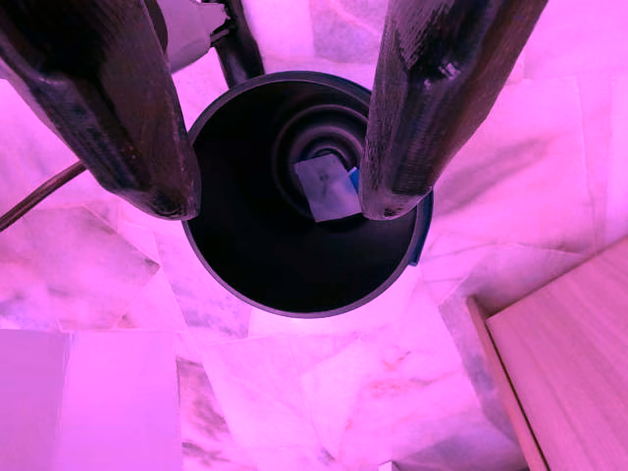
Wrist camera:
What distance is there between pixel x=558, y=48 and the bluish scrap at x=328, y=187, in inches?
approx. 16.1 inches
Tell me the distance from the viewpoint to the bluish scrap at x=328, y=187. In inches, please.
approx. 27.8 inches
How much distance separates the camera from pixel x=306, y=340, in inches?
approx. 33.5 inches
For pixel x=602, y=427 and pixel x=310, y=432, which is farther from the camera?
pixel x=310, y=432
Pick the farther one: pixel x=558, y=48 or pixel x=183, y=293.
pixel x=183, y=293
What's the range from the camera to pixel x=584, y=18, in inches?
approx. 22.8 inches
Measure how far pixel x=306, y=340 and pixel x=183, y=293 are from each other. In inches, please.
approx. 11.4 inches
